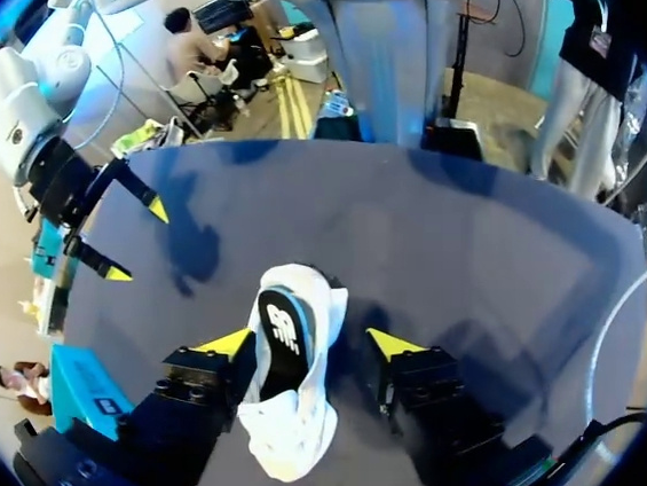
The point at (425, 377) further away than the shoe seen at (286, 373)?
A. Yes B. No
B

Could you work out the distance between the point at (265, 72) and the shoe seen at (286, 373)?
A. 432.2 cm B. 255.4 cm
B

Distance to the point at (333, 85) exceeds distance to the point at (364, 155) by how much?
A. 35.7 cm B. 65.7 cm C. 19.4 cm
B

Estimate how far from the lens the point at (265, 72) is.
A. 92.0 cm B. 193.1 cm
B

